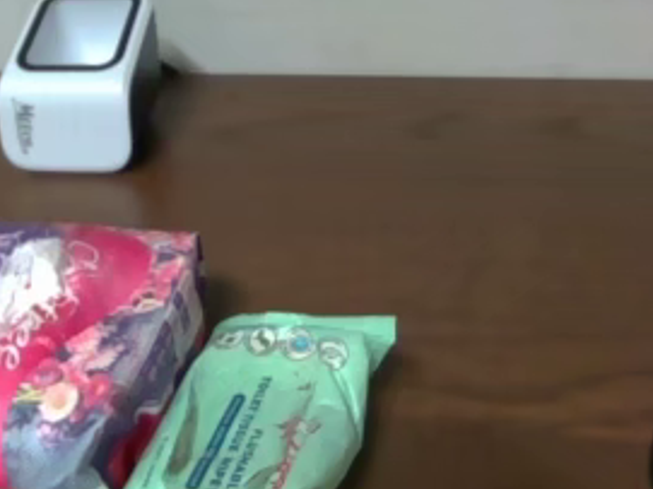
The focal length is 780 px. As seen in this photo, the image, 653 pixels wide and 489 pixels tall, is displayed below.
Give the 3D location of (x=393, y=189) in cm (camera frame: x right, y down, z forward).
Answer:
(3.9, -3.4, 46.9)

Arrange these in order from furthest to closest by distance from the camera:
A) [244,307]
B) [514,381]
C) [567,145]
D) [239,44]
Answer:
[239,44] > [567,145] > [244,307] > [514,381]

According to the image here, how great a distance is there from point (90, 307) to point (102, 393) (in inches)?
1.73

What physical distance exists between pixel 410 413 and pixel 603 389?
3.18 inches

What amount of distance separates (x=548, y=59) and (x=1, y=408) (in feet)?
1.533

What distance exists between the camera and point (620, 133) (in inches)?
20.52

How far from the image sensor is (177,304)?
30.7 cm

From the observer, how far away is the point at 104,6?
1.635ft

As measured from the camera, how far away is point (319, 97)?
1.887 feet

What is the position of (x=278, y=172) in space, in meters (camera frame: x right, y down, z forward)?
(-0.031, -0.046, 0.486)

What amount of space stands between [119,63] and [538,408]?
0.999 ft

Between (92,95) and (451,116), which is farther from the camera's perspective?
(451,116)

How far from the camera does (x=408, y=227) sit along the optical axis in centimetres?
43.6

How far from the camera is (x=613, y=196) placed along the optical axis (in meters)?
0.459

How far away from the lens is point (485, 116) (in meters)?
0.544

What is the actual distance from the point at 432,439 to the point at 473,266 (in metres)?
0.115

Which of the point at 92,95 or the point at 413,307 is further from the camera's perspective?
the point at 92,95

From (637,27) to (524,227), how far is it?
22.3 cm

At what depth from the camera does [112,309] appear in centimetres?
29.2

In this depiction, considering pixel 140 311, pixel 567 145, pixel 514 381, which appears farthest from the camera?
pixel 567 145

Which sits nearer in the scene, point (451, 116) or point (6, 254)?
point (6, 254)

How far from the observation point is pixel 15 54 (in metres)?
0.472

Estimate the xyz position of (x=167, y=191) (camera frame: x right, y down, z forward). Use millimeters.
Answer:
(-97, -33, 469)
